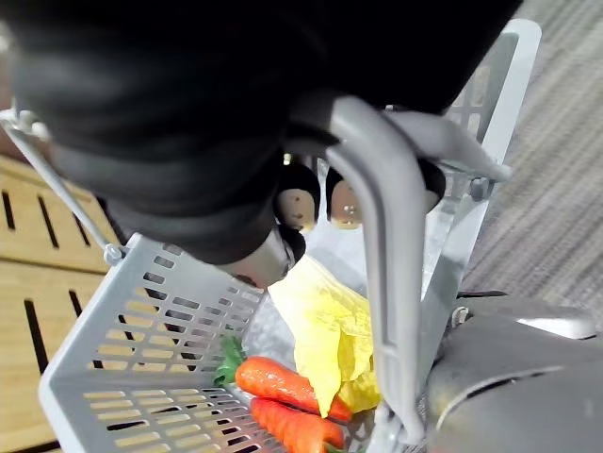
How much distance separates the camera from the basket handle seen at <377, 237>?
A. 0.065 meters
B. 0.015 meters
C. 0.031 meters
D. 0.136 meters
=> A.
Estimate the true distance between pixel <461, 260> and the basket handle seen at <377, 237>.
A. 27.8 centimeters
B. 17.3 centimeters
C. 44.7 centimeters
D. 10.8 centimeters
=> D.
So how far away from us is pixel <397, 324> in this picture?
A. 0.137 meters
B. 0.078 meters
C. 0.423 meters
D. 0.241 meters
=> B.
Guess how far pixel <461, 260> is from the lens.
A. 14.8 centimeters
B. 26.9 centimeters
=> A.
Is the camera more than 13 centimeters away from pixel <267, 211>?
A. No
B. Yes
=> A.
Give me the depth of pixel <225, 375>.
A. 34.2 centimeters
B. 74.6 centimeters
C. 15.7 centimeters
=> A.
